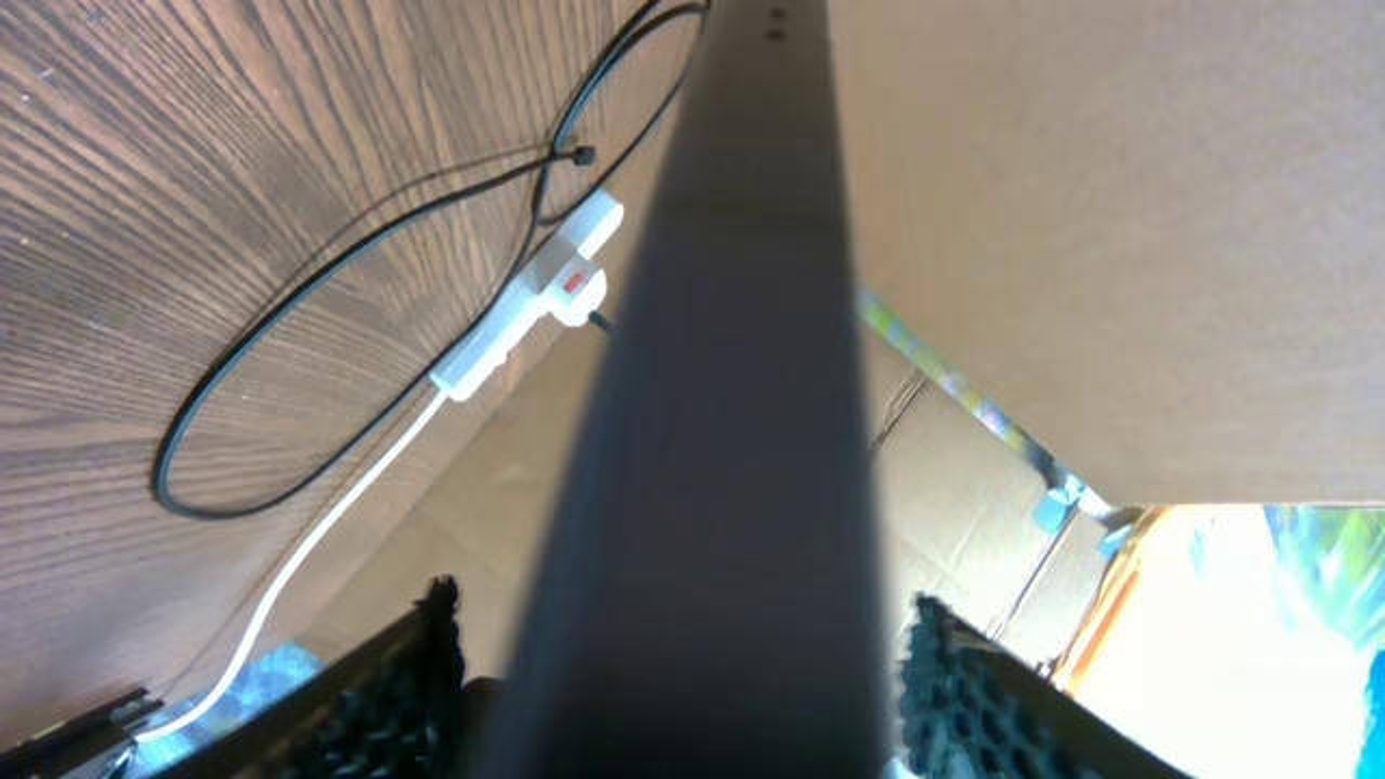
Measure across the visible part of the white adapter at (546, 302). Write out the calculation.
True size: about 20.1 cm
Opposite edges: (459, 399), (620, 221)
Size in pixels = sqrt((620 - 459)^2 + (399 - 221)^2) = 240 px
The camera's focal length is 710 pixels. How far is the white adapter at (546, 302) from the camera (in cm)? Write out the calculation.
Distance from the camera = focal length * true size / size in pixels = 710 * 20.1 / 240 = 59.5 cm
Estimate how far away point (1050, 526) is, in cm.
107.1
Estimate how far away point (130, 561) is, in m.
0.332
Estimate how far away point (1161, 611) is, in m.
1.084
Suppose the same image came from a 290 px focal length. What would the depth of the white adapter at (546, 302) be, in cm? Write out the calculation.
Distance from the camera = focal length * true size / size in pixels = 290 * 20.1 / 240 = 24.3 cm
